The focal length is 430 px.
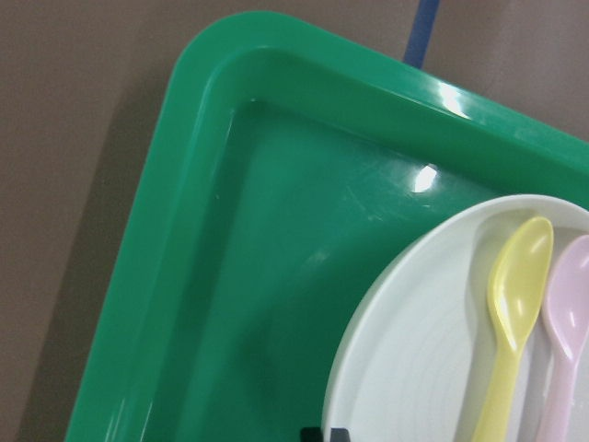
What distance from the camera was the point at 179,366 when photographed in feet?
0.559

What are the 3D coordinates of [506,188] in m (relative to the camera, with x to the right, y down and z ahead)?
(0.105, -0.017, 0.212)

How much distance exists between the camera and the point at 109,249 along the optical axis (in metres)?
0.165

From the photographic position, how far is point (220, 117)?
0.555ft

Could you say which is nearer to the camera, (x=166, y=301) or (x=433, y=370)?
(x=166, y=301)

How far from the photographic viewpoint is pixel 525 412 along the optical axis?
0.195 m

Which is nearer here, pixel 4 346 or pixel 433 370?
pixel 4 346

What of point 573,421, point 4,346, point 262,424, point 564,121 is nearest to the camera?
point 4,346

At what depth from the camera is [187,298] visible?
0.562 feet

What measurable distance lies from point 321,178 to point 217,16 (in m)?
0.080

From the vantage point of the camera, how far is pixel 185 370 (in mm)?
171

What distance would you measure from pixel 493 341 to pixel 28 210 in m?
0.198

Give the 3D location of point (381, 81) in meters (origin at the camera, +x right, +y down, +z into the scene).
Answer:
(0.033, -0.054, 0.161)

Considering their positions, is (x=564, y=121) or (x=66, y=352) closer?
(x=66, y=352)

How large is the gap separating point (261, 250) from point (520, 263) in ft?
0.366

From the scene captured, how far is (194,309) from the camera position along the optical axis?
172mm

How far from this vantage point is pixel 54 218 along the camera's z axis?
0.161m

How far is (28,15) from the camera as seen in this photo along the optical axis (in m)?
0.159

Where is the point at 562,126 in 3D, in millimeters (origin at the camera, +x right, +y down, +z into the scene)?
(142, -52, 227)

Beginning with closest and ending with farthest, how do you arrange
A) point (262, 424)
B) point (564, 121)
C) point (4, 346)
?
point (4, 346)
point (262, 424)
point (564, 121)

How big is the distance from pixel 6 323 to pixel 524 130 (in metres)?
0.217

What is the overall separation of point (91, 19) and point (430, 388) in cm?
20.1

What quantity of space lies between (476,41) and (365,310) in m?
0.149
